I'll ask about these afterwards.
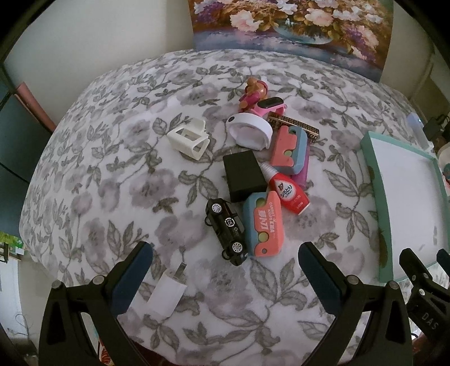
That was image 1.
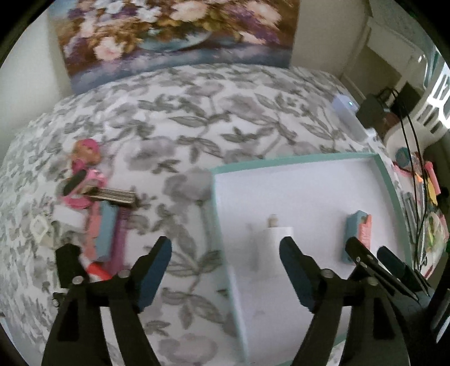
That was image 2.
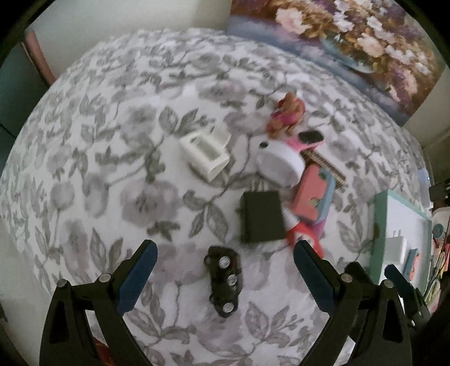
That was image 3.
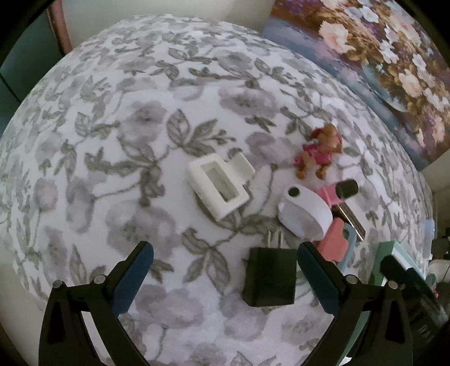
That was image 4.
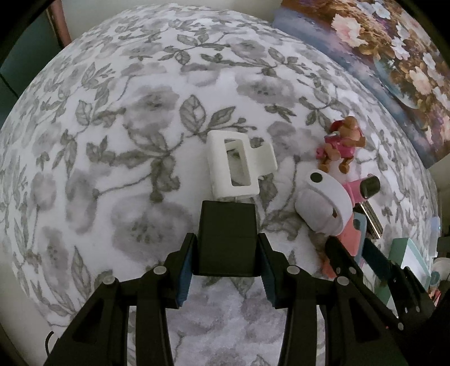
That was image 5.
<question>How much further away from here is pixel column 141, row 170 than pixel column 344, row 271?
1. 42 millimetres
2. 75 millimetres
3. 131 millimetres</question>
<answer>1</answer>
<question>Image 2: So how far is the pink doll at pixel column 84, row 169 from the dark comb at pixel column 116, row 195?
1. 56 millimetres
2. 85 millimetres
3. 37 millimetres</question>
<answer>1</answer>
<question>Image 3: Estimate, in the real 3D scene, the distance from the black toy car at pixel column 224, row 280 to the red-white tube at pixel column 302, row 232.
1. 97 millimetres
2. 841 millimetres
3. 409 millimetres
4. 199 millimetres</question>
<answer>1</answer>
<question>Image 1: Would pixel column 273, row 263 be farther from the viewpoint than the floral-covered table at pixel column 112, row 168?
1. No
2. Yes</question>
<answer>1</answer>
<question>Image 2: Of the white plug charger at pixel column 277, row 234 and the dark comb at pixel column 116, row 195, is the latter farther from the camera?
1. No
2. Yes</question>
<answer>2</answer>
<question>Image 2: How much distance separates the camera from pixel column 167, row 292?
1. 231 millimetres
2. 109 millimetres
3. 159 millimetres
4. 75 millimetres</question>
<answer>3</answer>
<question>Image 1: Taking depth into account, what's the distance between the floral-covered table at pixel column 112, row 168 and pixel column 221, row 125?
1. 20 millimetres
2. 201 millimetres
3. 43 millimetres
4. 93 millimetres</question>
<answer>2</answer>
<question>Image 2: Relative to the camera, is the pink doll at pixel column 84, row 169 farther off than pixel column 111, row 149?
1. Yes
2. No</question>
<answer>2</answer>
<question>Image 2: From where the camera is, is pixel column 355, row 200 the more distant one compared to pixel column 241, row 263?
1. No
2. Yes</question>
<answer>2</answer>
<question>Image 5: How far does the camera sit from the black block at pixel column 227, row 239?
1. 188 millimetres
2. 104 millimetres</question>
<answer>2</answer>
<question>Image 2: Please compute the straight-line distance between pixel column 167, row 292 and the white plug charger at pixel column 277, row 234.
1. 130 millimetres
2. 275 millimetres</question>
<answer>1</answer>
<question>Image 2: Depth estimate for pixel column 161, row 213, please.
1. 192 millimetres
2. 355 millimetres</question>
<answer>1</answer>
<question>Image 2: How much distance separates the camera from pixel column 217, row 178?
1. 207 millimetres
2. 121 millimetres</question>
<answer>1</answer>
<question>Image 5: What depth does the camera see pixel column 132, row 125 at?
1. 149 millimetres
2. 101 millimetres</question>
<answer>1</answer>
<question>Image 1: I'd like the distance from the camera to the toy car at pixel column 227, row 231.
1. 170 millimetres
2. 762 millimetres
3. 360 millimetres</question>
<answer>1</answer>
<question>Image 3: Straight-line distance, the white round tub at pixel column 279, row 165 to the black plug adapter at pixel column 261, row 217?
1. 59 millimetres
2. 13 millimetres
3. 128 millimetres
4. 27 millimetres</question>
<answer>1</answer>
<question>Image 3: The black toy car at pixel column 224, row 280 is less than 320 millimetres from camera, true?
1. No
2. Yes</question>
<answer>2</answer>
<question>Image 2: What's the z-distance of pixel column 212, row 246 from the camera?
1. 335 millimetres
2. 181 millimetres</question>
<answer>2</answer>
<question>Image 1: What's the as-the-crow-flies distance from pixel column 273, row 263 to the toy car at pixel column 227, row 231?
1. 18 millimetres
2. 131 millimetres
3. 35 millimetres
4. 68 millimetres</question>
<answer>4</answer>
